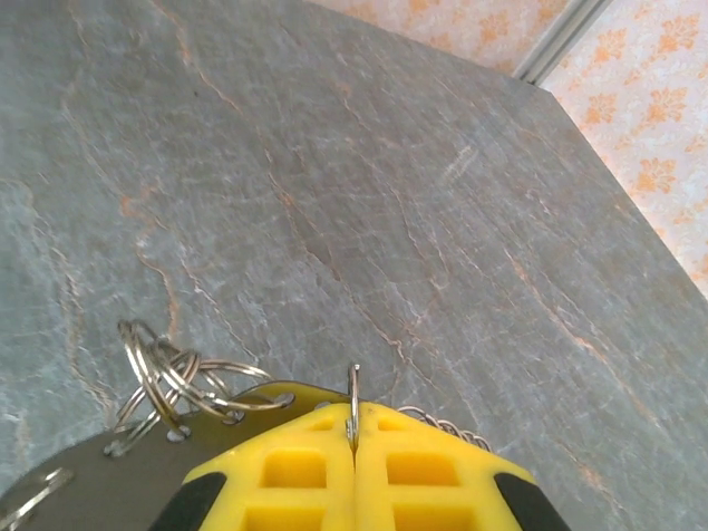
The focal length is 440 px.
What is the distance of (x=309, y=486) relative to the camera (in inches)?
2.86

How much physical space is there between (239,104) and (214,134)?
47mm

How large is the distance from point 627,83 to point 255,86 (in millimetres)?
560

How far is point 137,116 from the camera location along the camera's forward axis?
0.951 ft

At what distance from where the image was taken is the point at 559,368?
0.325 metres

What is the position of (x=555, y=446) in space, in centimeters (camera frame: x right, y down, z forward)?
(13.1, 11.7, 27.9)

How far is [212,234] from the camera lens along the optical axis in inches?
10.26

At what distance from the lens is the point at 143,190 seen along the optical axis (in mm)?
258

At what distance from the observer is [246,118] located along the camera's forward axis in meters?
0.338

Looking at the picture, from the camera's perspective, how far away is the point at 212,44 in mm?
376

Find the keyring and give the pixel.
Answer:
(172,380)

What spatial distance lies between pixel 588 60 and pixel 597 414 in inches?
23.80

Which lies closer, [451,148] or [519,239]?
[519,239]

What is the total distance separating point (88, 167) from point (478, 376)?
27.1 cm

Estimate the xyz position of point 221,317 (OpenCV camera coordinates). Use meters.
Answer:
(-0.071, 0.028, 0.233)

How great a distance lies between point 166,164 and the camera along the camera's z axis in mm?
277

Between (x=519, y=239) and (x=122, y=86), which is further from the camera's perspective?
(x=519, y=239)

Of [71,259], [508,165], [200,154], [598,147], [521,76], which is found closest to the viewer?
[71,259]
